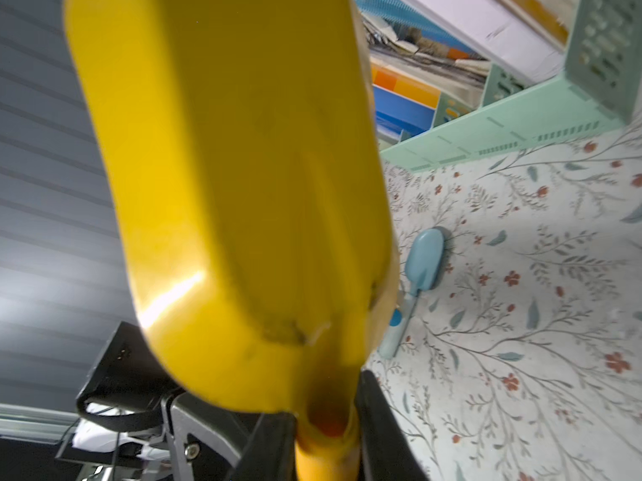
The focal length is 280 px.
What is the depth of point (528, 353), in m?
0.27
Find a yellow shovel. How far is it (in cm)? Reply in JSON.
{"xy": [221, 69], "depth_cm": 5.3}
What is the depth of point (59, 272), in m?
0.58
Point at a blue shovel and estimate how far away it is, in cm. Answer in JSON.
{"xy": [423, 263], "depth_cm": 43.6}
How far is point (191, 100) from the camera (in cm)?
5.1
